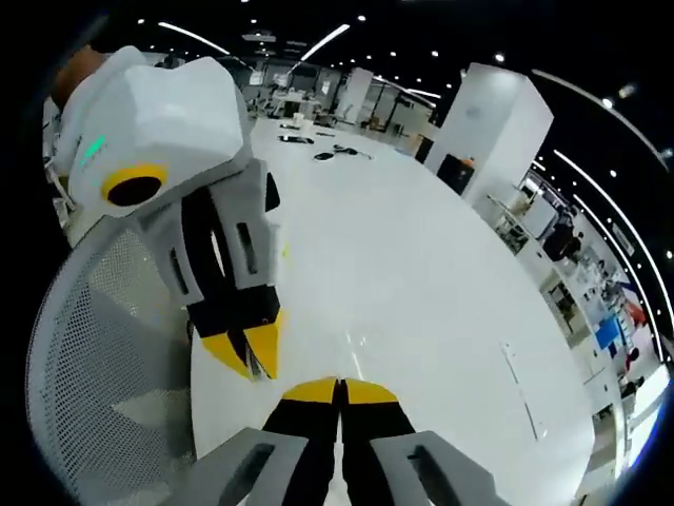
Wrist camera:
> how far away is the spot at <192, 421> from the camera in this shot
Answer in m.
0.162 metres.
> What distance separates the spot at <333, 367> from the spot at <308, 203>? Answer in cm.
38.7 centimetres.
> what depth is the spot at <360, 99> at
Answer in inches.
187.5 inches.
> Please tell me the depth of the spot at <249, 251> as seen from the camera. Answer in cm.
11.3 centimetres.
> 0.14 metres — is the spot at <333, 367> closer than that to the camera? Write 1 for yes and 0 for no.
0
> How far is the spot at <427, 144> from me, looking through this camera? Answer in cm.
264.6 centimetres.
